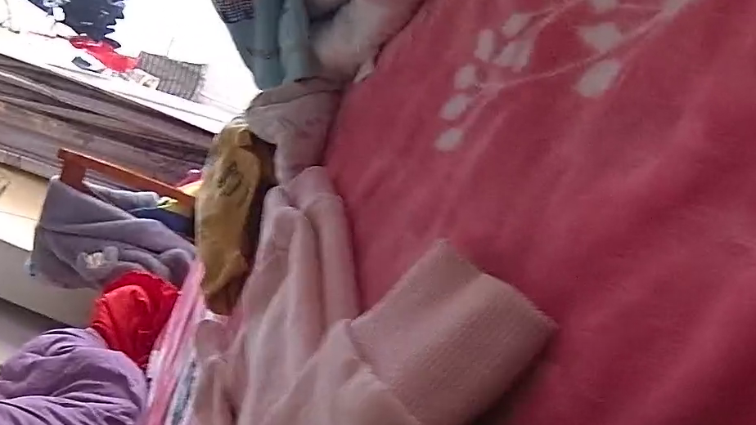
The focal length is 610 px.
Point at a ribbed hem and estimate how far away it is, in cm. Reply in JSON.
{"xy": [452, 334], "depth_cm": 13.2}
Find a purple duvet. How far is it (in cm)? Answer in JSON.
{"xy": [61, 408], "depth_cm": 94.0}
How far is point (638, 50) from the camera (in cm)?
14.2
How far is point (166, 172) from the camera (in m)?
2.21
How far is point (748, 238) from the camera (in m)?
0.10
